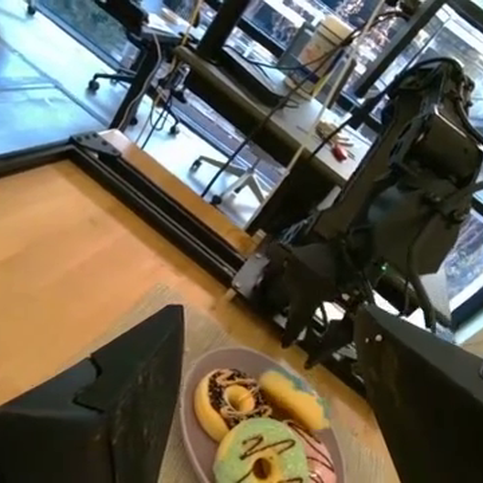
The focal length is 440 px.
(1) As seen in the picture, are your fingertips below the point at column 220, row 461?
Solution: no
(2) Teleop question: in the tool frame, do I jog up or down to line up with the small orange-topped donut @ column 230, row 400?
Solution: down
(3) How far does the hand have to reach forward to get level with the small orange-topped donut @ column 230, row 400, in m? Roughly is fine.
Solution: 0.26 m
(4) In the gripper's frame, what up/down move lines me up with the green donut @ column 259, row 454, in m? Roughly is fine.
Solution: 0.25 m down
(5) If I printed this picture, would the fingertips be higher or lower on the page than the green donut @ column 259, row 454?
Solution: higher
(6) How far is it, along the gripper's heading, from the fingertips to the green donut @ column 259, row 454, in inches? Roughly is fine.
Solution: 8 in
